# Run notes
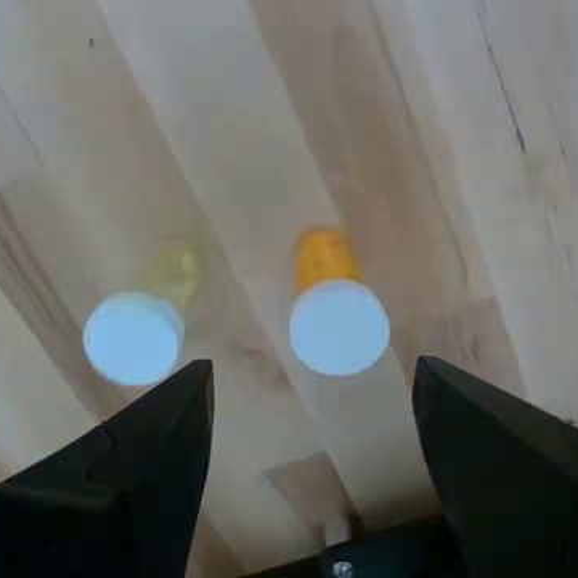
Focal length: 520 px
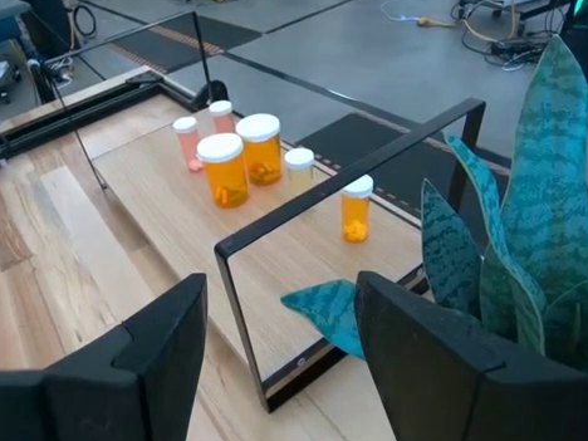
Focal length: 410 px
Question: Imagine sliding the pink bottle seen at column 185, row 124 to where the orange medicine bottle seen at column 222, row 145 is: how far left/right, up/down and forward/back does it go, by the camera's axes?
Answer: 4.4 centimetres right, 3.3 centimetres down and 5.7 centimetres back

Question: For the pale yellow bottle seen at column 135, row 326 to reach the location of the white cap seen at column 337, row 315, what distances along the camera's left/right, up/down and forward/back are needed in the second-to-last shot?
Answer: 5.4 centimetres right, 0.3 centimetres up and 0.1 centimetres back

